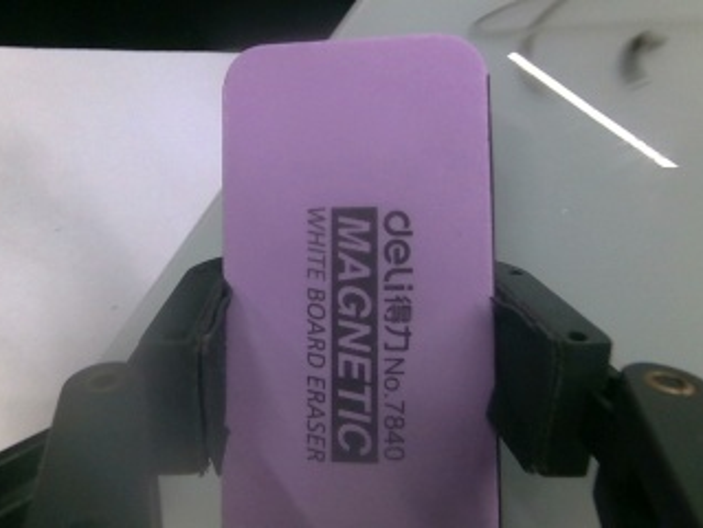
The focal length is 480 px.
Depth reading at the purple whiteboard eraser located at <354, 273> in metres?
About 0.089 meters from the camera.
As seen in the photo, which lies farther from the camera: pixel <220, 71> or pixel <350, 113>?
Pixel <220, 71>, by depth.
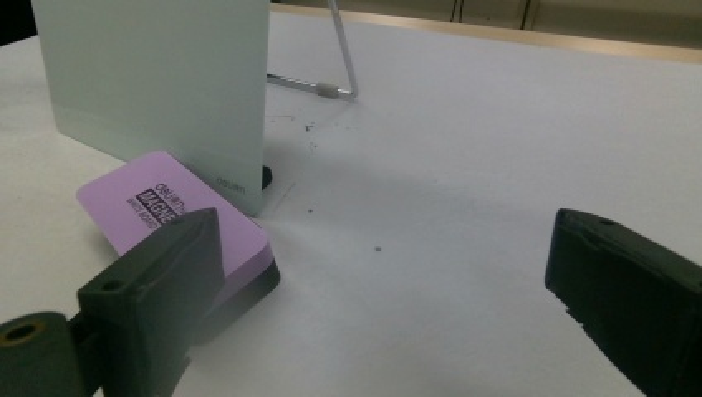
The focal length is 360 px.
Depth reading at the eraser located at <154, 184> in metres?
About 0.184 meters from the camera.
As seen in the photo, which lies farther from the camera: pixel <230, 377> or pixel <555, 19>?
Pixel <555, 19>, by depth.
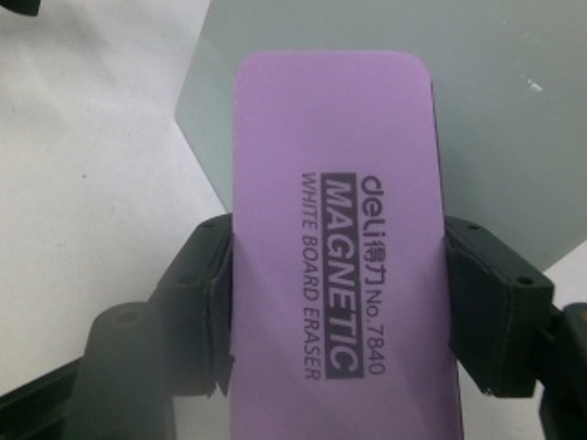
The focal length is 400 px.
Depth reading at the eraser located at <334, 228> in metres?
About 0.089 meters from the camera.
As seen in the photo, which lies farther from the camera: pixel <279, 268> or pixel <2, 32>?
Pixel <2, 32>, by depth.
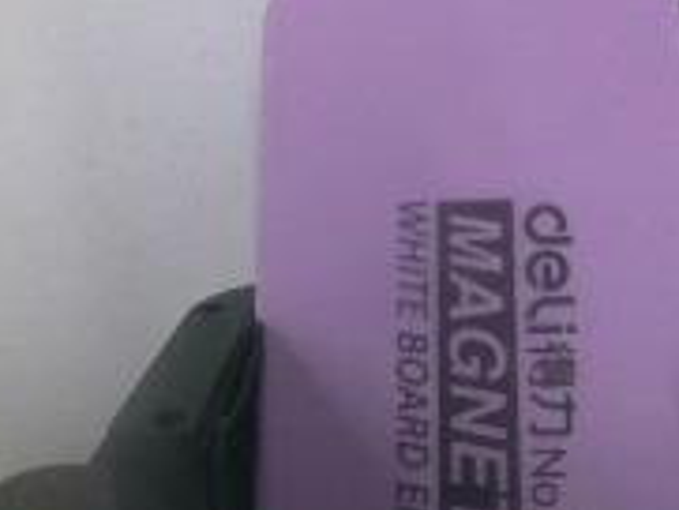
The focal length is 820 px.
Depth reading at pixel <264, 339> in metres?
About 0.084 meters from the camera.
As seen in the photo, which lies farther from the camera: pixel <425, 316> or pixel <46, 268>?
Pixel <46, 268>, by depth.
